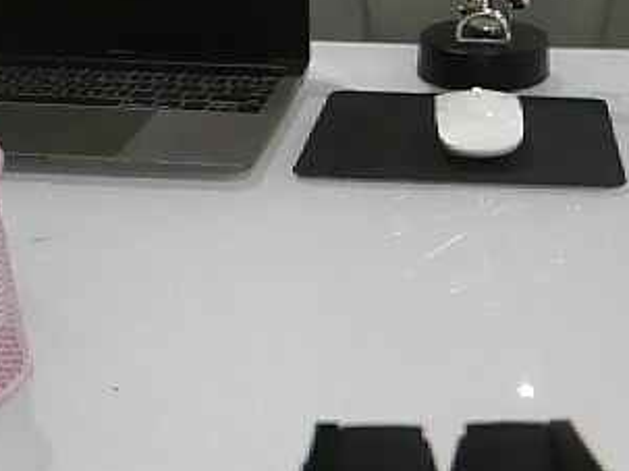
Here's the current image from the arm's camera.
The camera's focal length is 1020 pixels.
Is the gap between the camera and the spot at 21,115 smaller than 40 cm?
No

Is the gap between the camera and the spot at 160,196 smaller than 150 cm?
Yes

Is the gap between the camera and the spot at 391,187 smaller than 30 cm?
No

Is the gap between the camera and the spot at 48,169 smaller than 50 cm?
No

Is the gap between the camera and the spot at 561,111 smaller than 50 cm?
No

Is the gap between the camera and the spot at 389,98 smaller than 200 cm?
Yes

